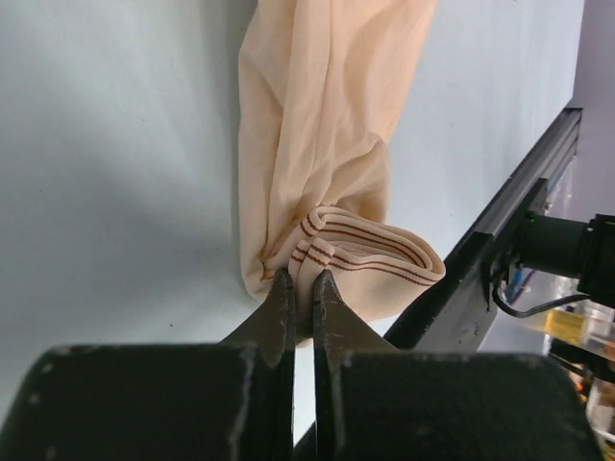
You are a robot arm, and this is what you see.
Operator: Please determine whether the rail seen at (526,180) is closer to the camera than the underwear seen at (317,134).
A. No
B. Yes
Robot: A
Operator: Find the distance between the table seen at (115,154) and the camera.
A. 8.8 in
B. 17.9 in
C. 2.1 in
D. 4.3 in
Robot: D
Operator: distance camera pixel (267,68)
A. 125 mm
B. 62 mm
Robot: A
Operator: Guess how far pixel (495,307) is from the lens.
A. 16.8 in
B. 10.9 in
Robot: A
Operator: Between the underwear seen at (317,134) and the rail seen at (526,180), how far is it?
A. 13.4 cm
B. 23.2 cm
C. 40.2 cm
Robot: C
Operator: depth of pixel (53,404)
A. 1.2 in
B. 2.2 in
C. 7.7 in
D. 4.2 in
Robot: A
